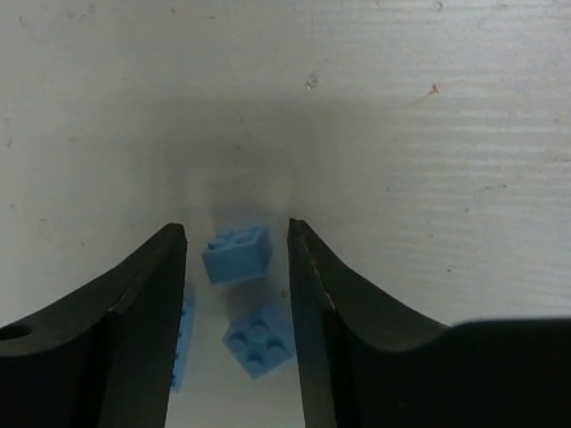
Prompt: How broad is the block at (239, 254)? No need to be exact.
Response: 20 mm.

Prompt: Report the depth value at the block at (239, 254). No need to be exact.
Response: 146 mm.

